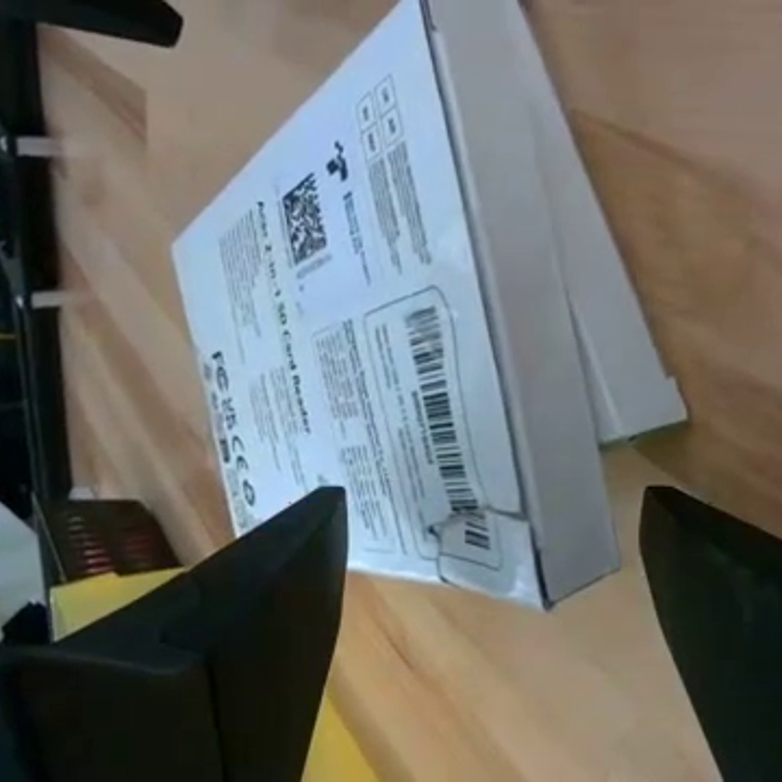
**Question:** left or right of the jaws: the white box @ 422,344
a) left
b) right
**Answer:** a

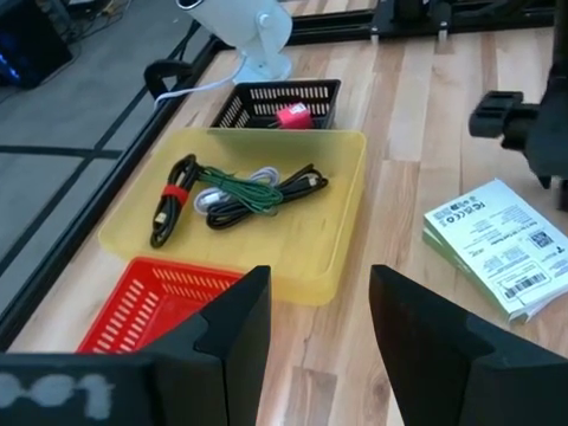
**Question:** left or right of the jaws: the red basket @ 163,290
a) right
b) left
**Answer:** b

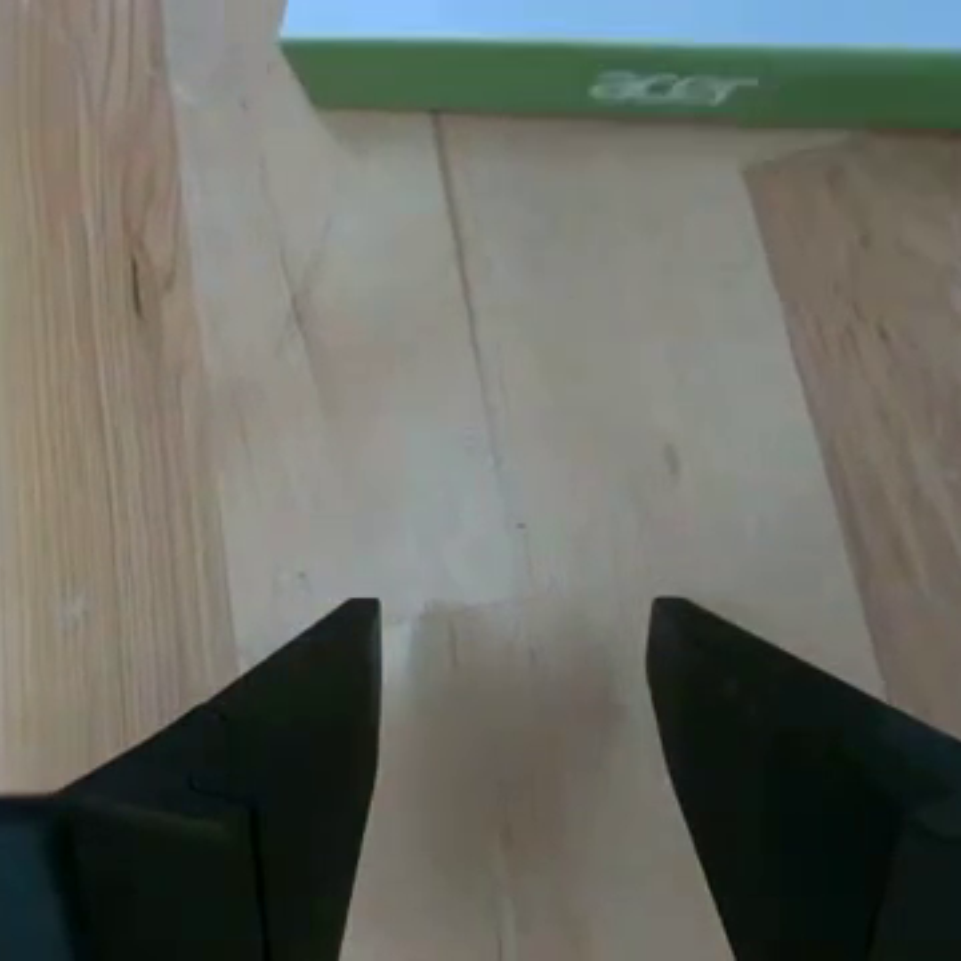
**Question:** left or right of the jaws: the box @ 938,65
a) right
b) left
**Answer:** a

